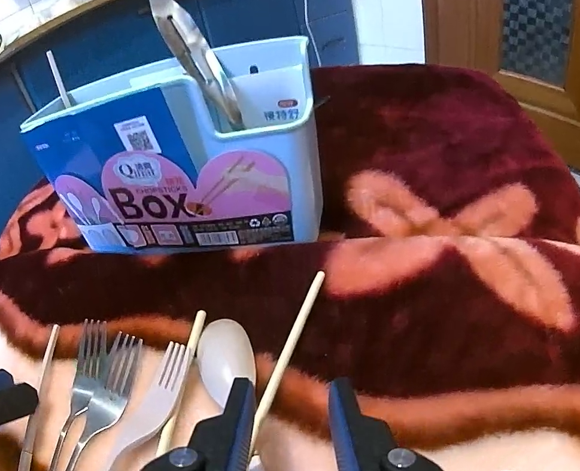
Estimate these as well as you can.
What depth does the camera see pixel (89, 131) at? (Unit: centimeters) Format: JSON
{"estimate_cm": 17.7}
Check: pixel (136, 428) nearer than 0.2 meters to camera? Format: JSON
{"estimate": true}
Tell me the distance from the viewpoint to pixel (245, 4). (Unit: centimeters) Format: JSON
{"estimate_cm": 88.9}
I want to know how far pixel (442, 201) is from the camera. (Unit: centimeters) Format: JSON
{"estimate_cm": 24.4}
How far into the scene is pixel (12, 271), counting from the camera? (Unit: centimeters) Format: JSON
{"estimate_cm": 27.5}
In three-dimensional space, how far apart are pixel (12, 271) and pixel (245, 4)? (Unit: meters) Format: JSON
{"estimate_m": 0.931}
